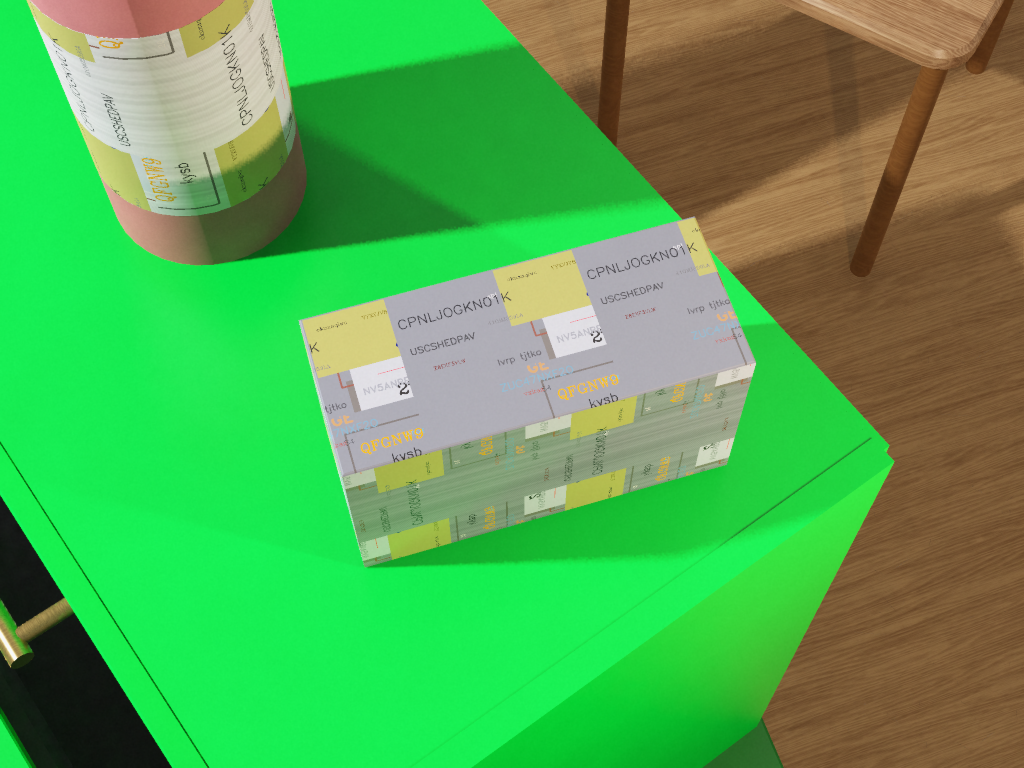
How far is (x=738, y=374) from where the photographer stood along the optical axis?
579 millimetres

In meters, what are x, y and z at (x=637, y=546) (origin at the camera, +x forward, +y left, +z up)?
(0.641, -0.050, -0.065)

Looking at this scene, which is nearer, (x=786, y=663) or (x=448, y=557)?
(x=448, y=557)

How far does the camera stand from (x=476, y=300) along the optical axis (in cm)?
58.5

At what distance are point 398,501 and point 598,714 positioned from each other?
0.15 metres

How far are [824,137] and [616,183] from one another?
152.5cm

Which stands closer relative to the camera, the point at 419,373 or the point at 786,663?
the point at 419,373

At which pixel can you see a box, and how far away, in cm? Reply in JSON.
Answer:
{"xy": [529, 388], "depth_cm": 56.9}

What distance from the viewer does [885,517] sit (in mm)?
1924

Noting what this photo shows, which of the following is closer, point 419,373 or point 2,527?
point 419,373

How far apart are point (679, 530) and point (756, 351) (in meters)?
0.09

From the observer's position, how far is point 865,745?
1.80m

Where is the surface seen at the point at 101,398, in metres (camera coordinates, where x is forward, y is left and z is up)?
(0.671, 0.173, -0.006)

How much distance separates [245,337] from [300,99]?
127mm

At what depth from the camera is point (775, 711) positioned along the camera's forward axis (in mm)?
1818

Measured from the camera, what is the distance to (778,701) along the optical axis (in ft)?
5.98

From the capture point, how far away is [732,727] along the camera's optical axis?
967mm

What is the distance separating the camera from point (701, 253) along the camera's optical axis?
0.59 meters
